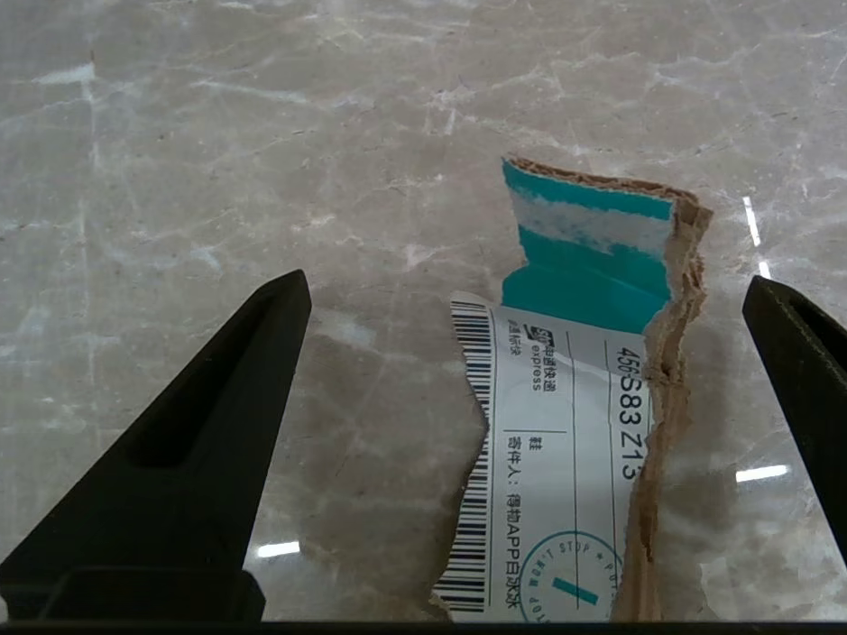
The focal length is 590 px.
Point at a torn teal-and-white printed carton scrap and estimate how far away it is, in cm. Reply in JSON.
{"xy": [569, 419], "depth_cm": 14.8}
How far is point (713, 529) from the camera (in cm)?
14.3
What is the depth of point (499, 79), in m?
0.174
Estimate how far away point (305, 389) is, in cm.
14.8
